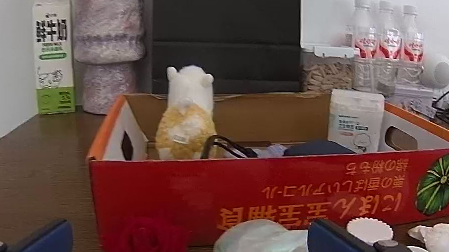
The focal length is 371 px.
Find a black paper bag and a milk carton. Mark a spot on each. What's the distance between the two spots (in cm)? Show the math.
Black paper bag: pixel (226, 12), depth: about 59.1 cm
Milk carton: pixel (53, 59), depth: about 62.8 cm
Offset across the image: about 31.5 cm
Depth offset = 62.8 - 59.1 = 3.7 cm
Total distance = sqrt(offset across the image^2 + depth offset^2) = sqrt(31.5^2 + 3.7^2) = 31.7 cm
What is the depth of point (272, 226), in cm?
19.2
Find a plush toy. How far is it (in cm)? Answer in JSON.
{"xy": [189, 121], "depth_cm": 32.6}
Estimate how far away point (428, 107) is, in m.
0.60
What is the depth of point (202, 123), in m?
0.33
